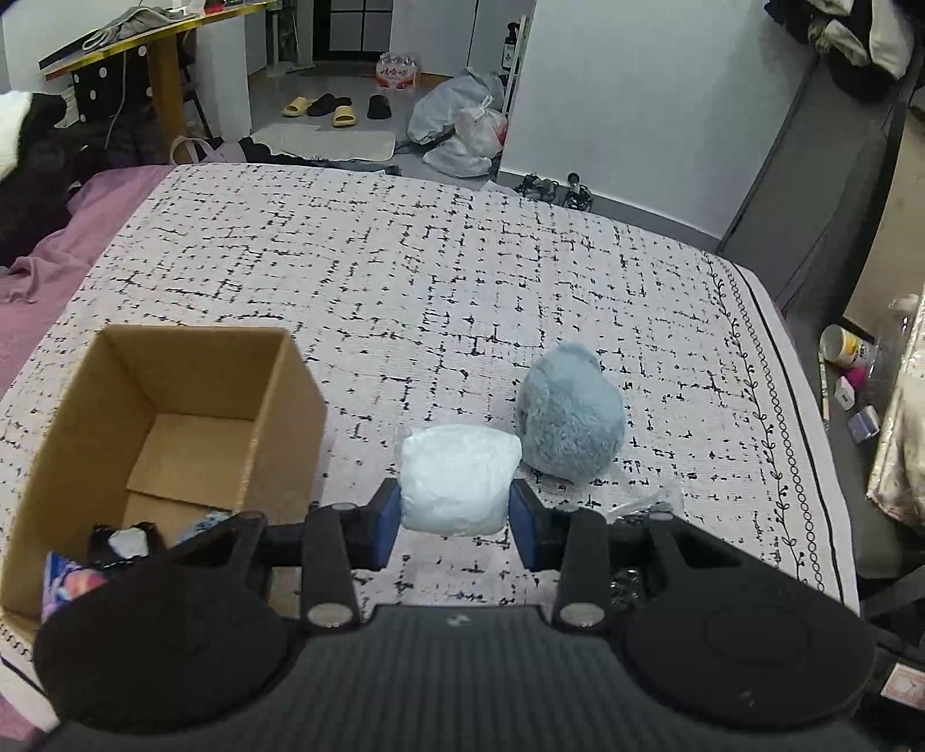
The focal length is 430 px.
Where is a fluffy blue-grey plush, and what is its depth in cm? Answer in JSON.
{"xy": [570, 408], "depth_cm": 25.9}
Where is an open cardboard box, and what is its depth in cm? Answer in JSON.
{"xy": [145, 457], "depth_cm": 25.1}
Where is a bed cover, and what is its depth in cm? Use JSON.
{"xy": [404, 277], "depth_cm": 40.5}
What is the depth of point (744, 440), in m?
0.342
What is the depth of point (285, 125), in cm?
157.1
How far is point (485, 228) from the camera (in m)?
0.475
